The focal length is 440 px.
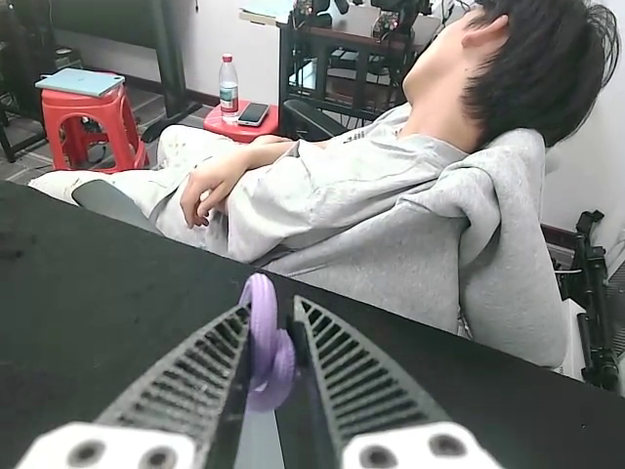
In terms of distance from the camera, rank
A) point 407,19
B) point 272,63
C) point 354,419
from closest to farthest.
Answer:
point 354,419
point 407,19
point 272,63

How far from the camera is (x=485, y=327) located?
22.09 inches

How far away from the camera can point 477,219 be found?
1.553 ft

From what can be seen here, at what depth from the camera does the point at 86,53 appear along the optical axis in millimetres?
2592

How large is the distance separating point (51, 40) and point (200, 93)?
2.475ft

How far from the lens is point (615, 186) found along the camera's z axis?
1462mm

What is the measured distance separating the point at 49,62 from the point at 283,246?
7.270 ft

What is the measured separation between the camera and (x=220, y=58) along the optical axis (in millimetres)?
2371

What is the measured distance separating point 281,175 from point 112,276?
0.244 m

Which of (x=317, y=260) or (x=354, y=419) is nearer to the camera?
(x=354, y=419)

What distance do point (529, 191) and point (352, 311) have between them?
0.241m

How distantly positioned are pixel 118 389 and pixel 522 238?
45.3cm

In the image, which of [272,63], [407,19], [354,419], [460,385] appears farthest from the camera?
[272,63]

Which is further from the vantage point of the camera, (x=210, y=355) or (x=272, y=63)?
(x=272, y=63)

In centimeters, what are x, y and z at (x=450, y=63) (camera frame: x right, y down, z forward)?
(20.5, -23.9, 63.3)

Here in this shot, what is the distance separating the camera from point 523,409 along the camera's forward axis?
16.71 inches

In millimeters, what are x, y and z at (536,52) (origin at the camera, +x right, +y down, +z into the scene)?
(291, -226, 562)

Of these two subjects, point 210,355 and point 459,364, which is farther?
point 459,364

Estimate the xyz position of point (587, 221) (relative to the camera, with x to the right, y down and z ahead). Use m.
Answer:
(0.991, -0.034, 1.568)

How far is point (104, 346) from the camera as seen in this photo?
0.472 metres

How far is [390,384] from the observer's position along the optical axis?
0.094 metres

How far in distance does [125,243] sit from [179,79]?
207.4 cm

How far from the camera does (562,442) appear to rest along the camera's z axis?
0.401 meters
